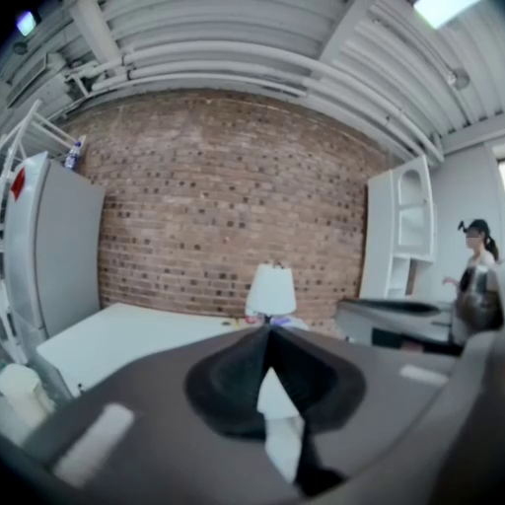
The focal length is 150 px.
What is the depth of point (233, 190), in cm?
93.8
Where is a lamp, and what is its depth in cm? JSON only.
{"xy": [272, 295], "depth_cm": 56.2}
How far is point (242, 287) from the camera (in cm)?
97.7
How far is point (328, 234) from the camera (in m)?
1.10
